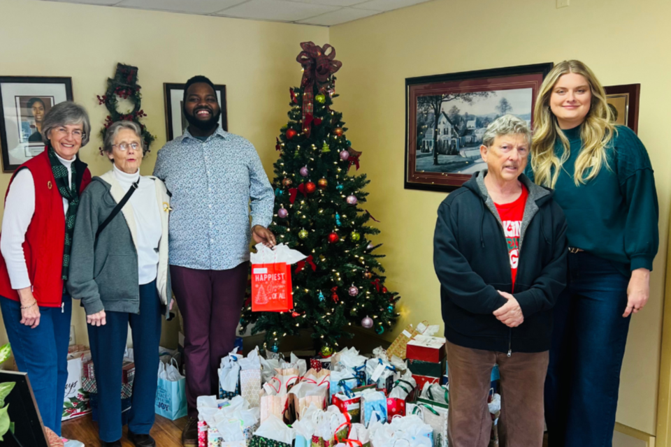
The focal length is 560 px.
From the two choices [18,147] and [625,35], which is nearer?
[625,35]

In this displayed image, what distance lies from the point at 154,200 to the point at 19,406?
1.57 meters

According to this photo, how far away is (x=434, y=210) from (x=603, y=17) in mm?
1426

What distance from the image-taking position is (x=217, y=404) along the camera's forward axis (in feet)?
8.87

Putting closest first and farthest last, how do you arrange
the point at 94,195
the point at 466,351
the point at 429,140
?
the point at 466,351 < the point at 94,195 < the point at 429,140

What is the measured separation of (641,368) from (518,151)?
1310mm

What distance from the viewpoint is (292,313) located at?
3246 millimetres

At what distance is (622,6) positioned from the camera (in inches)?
98.7

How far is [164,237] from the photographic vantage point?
2.58m

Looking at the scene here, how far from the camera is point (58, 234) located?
7.61ft

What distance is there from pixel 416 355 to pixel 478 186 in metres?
1.31

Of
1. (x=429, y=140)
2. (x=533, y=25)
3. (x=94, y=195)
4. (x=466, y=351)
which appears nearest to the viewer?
(x=466, y=351)

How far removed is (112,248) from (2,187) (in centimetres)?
123

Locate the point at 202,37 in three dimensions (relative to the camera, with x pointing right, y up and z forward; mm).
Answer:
(-891, 1246, 3738)

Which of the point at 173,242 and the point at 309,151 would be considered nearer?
the point at 173,242

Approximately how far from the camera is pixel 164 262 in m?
2.59

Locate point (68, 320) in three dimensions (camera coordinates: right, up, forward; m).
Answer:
(-1.18, -0.43, 2.48)

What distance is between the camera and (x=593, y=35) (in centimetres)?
264

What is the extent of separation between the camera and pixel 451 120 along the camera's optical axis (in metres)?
3.37

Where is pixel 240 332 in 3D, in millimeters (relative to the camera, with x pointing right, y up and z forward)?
(-603, -692, 3533)

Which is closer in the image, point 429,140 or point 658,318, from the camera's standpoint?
point 658,318

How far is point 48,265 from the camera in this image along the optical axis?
2305 millimetres

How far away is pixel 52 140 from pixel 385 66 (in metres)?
2.22
